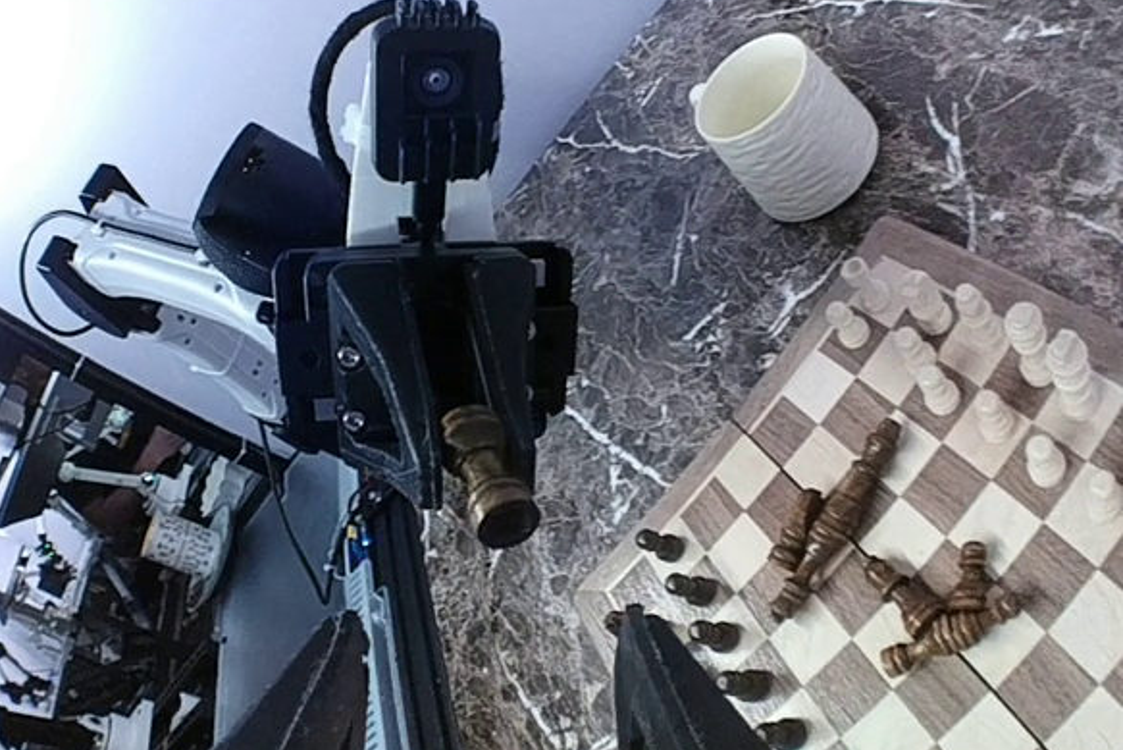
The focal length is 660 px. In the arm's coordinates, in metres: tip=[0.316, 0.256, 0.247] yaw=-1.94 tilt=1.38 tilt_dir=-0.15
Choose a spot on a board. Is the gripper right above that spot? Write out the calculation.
Board: pixel (954, 714)
Going straight down, the gripper lands at: (905, 716)
Error right in the picture: about 0.019 m
Error up in the picture: about -0.008 m
Picture right, in the arm's axes = (cos(yaw), sin(yaw)) = (cos(-1.94), sin(-1.94)) = (-0.361, -0.933)
Picture up, in the arm's axes = (-sin(yaw), cos(yaw)) = (0.933, -0.361)
Move = error right * picture right + error up * picture up = 0.019 * (-0.361, -0.933) + (-0.008) * (0.933, -0.361) = (-0.014, -0.015) m
Goal = tip + move = (0.316, 0.256) + (-0.014, -0.015) = (0.302, 0.241) m
Length of the move = sqrt((-0.014)^2 + (-0.015)^2) = 0.021 m
Lined up (within 0.02 m)? 0.021 >= 0.02, so no
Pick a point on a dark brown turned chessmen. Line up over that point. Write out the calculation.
Dark brown turned chessmen: pixel (723, 637)
Going straight down, the gripper lands at: (905, 716)
Error right in the picture: about -0.072 m
Error up in the picture: about 0.063 m
Picture right, in the arm's axes = (cos(yaw), sin(yaw)) = (cos(-1.94), sin(-1.94)) = (-0.361, -0.933)
Picture up, in the arm's axes = (-sin(yaw), cos(yaw)) = (0.933, -0.361)
Move = error right * picture right + error up * picture up = -0.072 * (-0.361, -0.933) + 0.063 * (0.933, -0.361) = (0.085, 0.044) m
Goal = tip + move = (0.316, 0.256) + (0.085, 0.044) = (0.401, 0.300) m
Length of the move = sqrt(0.085^2 + 0.044^2) = 0.096 m
Lined up before the move (within 0.02 m)? 0.096 >= 0.02, so no
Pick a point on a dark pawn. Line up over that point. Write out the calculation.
Dark pawn: pixel (790, 729)
Going straight down, the gripper lands at: (905, 716)
Error right in the picture: about -0.048 m
Error up in the picture: about 0.011 m
Picture right, in the arm's axes = (cos(yaw), sin(yaw)) = (cos(-1.94), sin(-1.94)) = (-0.361, -0.933)
Picture up, in the arm's axes = (-sin(yaw), cos(yaw)) = (0.933, -0.361)
Move = error right * picture right + error up * picture up = -0.048 * (-0.361, -0.933) + 0.011 * (0.933, -0.361) = (0.028, 0.041) m
Goal = tip + move = (0.316, 0.256) + (0.028, 0.041) = (0.344, 0.297) m
Length of the move = sqrt(0.028^2 + 0.041^2) = 0.050 m
Lined up before the move (within 0.02 m)? 0.050 >= 0.02, so no
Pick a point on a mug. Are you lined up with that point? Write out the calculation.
Mug: pixel (783, 122)
Going straight down, the gripper lands at: (905, 716)
Error right in the picture: about 0.075 m (as if seen from straight overhead; perspective puts the point's pixel left of the landing spot)
Error up in the picture: about 0.292 m
Picture right, in the arm's axes = (cos(yaw), sin(yaw)) = (cos(-1.94), sin(-1.94)) = (-0.361, -0.933)
Picture up, in the arm's axes = (-sin(yaw), cos(yaw)) = (0.933, -0.361)
Move = error right * picture right + error up * picture up = 0.075 * (-0.361, -0.933) + 0.292 * (0.933, -0.361) = (0.245, -0.175) m
Goal = tip + move = (0.316, 0.256) + (0.245, -0.175) = (0.561, 0.081) m
Length of the move = sqrt(0.245^2 + (-0.175)^2) = 0.301 m
Lined up (within 0.02 m)? 0.301 >= 0.02, so no
